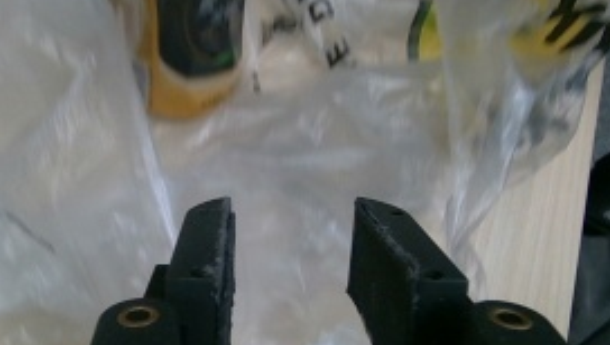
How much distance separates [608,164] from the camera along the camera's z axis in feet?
1.64

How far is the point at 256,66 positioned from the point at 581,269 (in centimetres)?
27.5

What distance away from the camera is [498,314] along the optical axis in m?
0.07

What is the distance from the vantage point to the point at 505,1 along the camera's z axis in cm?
21.7

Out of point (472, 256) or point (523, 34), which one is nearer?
point (523, 34)

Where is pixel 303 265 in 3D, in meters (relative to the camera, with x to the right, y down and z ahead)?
(-0.001, 0.042, 0.216)

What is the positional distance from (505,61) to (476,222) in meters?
0.08

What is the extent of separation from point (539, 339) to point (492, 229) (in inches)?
7.50

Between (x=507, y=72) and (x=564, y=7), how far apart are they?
0.04 metres

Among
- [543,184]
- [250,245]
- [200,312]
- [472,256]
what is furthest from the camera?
[543,184]

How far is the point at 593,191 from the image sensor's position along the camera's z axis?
0.53 m

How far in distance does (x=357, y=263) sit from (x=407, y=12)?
0.591 ft

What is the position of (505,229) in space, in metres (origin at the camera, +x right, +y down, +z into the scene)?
(0.098, 0.029, 0.250)

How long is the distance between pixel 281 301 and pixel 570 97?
0.14 meters

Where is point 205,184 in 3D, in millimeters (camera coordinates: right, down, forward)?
(-44, 5, 210)

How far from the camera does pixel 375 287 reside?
0.09m

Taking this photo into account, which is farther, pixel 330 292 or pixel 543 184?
pixel 543 184

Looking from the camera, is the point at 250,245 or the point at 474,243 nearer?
the point at 250,245

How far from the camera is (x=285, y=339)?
20.7 cm

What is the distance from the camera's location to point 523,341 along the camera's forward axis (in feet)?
0.22

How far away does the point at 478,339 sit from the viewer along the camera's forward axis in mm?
68

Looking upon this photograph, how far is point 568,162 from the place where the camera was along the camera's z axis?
0.890 ft

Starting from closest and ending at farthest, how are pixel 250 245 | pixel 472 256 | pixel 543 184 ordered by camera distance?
pixel 250 245 < pixel 472 256 < pixel 543 184
